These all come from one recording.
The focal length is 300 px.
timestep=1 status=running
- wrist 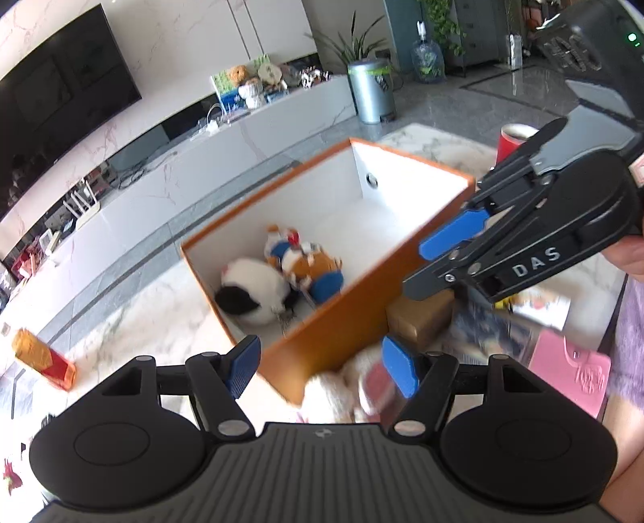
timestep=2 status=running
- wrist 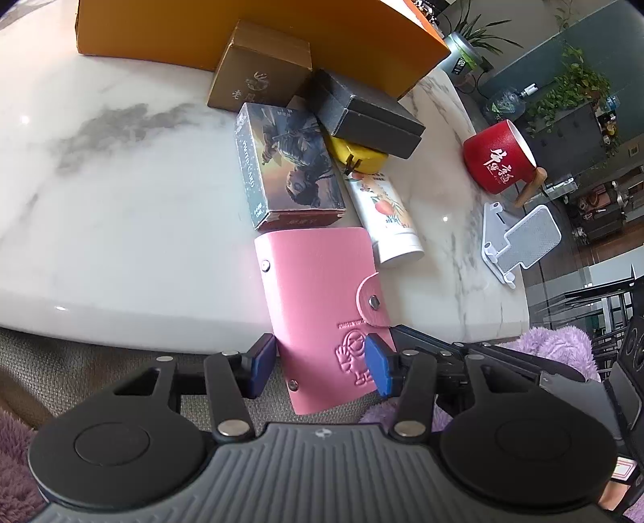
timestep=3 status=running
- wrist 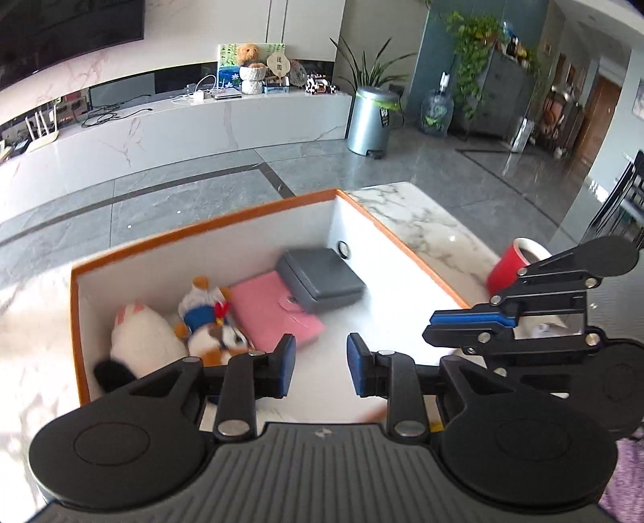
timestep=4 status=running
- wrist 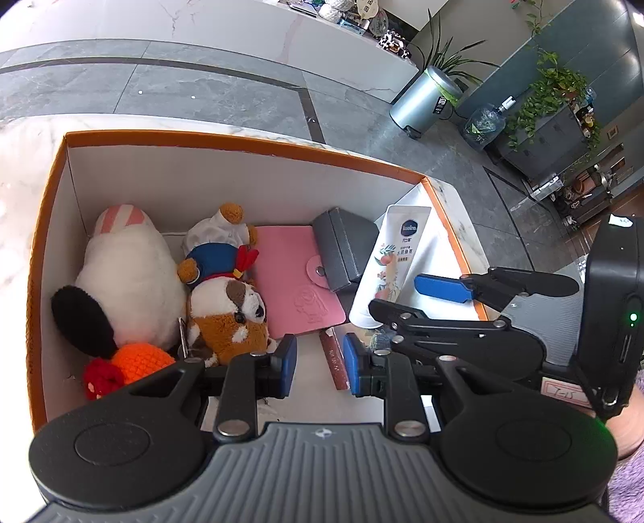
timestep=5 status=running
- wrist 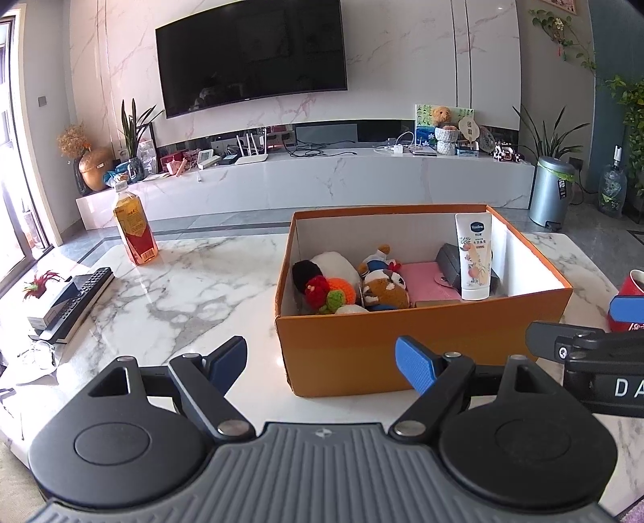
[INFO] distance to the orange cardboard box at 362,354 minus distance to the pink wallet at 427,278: -16 cm
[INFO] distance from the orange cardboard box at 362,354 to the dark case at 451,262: 23 cm
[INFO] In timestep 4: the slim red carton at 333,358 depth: 25 cm
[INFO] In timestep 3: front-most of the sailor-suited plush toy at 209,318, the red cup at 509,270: the sailor-suited plush toy
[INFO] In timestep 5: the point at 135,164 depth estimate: 179 cm
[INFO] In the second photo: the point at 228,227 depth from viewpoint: 17 cm
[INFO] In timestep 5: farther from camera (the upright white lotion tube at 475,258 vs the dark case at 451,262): the dark case
